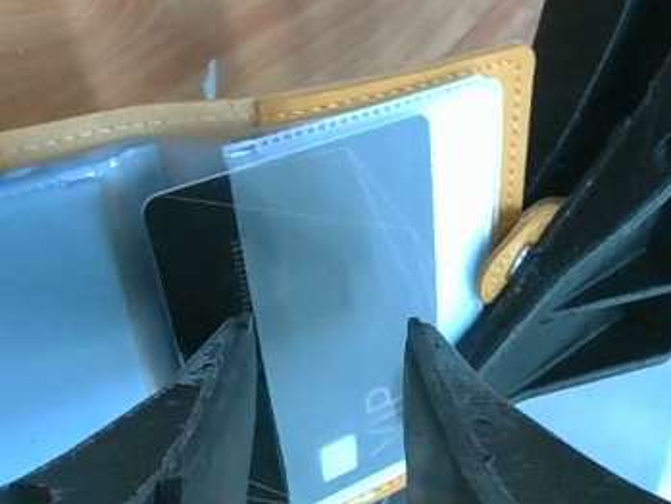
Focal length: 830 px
| range to the thin glossy credit card at (335, 249) | 15.4 cm |
| depth to the spot at (352, 2) | 28.3 cm |
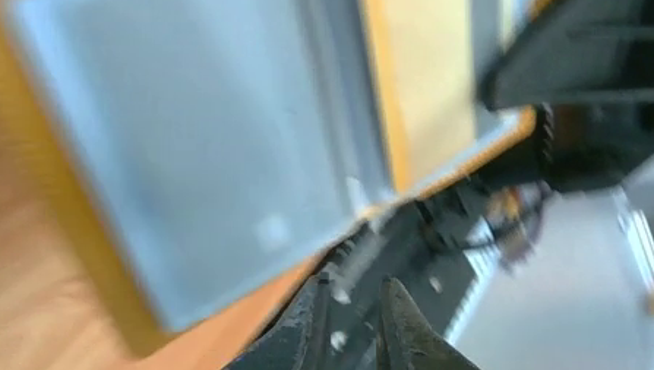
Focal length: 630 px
| range to the holder at (185, 136) | 15.3 cm |
| depth to the spot at (269, 69) | 15.9 cm |
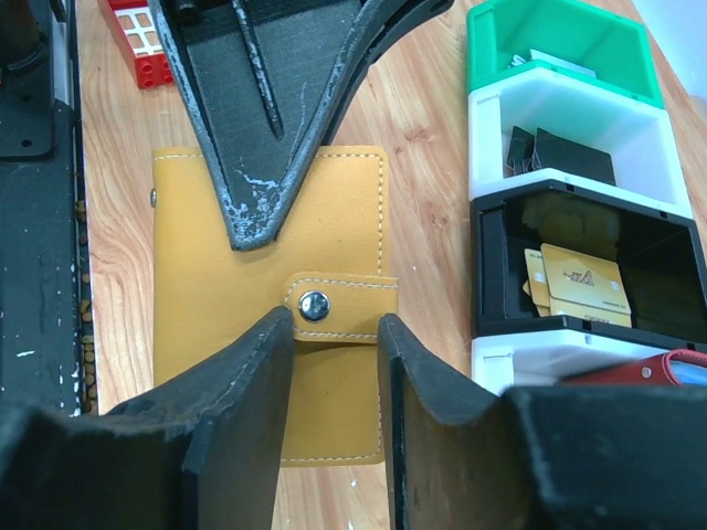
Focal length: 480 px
| range to the card holder at (206, 299) | 15.0 cm |
| depth to the black bin at (663, 265) | 40.2 cm |
